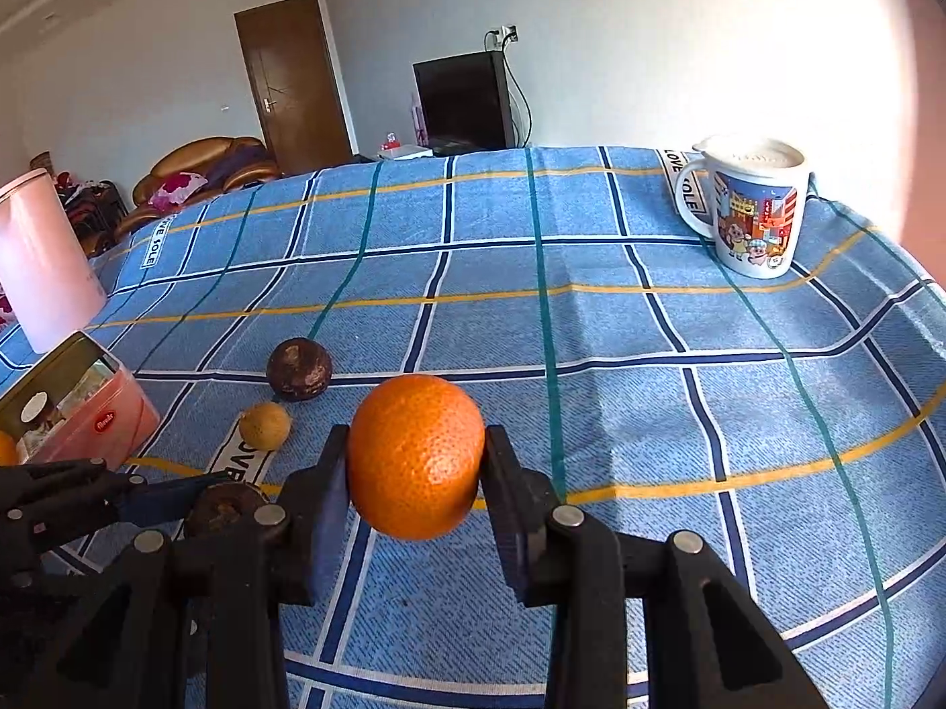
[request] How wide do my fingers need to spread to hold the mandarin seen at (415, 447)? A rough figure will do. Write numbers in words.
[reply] three centimetres
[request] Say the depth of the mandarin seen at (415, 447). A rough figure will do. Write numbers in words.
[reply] nine centimetres
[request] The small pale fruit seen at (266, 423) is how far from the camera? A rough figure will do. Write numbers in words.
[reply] nineteen centimetres
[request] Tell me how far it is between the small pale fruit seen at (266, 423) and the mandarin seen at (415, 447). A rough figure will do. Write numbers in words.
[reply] thirteen centimetres
